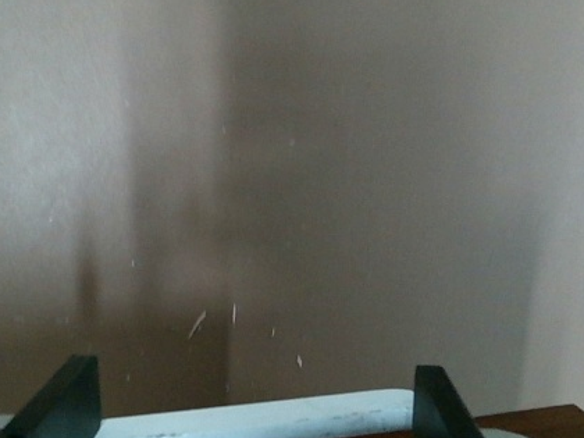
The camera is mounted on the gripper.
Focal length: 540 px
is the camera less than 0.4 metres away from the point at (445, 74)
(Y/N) Y
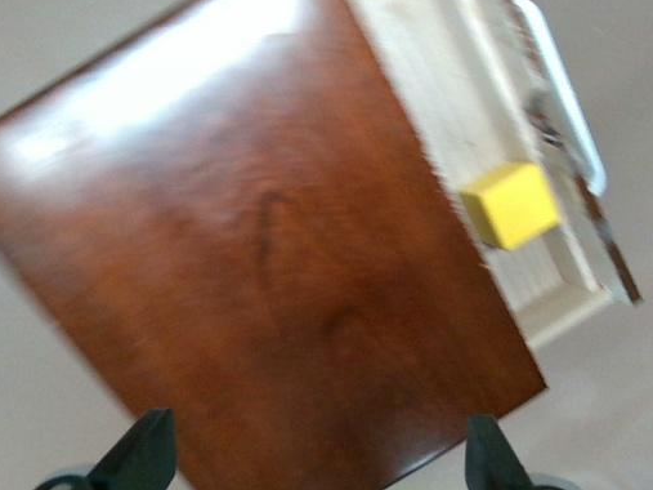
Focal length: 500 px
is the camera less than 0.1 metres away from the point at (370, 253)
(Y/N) N
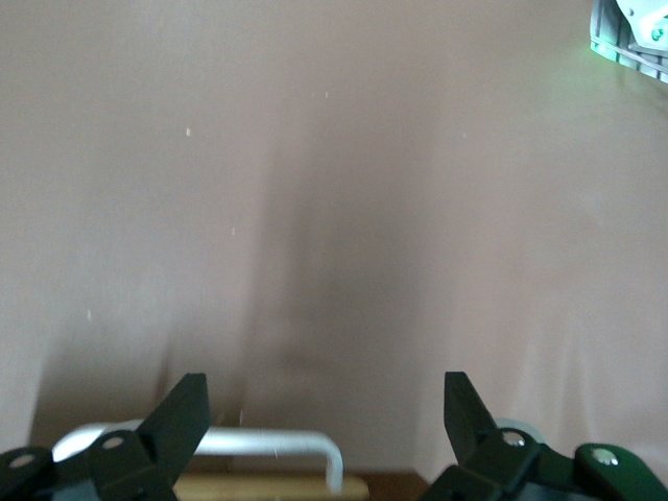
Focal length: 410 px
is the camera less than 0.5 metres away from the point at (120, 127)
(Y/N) Y
